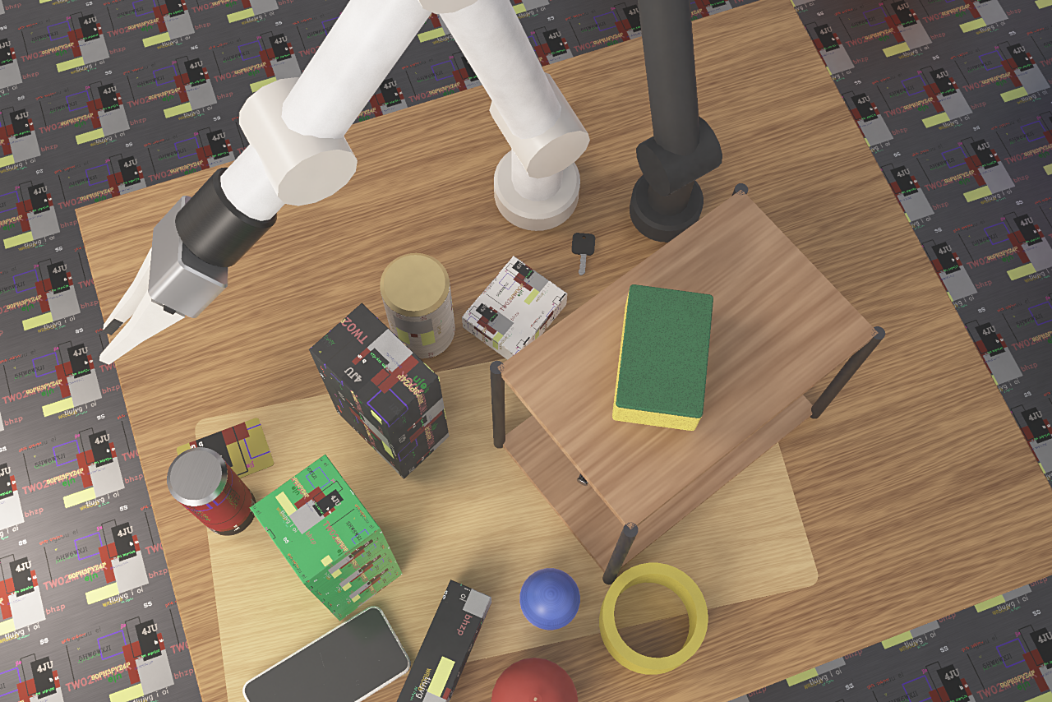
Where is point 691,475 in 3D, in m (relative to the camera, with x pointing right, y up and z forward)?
(0.133, -0.100, 0.939)

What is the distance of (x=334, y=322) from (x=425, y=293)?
0.161 meters

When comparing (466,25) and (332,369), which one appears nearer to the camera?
(466,25)

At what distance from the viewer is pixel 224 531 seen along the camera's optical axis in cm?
111.8

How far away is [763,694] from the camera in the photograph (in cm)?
180.0

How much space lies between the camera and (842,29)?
2236 millimetres

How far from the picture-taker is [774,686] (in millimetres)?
1804

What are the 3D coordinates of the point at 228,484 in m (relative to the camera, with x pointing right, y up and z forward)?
(-0.263, -0.118, 1.036)

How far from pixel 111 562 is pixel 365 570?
1.000m

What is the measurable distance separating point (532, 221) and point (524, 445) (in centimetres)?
24.3

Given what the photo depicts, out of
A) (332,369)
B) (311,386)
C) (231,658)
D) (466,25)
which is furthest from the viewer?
(311,386)

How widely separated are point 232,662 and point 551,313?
459 mm

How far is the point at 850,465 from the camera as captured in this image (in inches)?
46.22

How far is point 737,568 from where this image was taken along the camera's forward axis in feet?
3.726

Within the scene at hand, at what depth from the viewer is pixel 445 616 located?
1079mm

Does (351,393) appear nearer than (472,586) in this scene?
Yes

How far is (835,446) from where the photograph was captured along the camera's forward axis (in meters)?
1.181
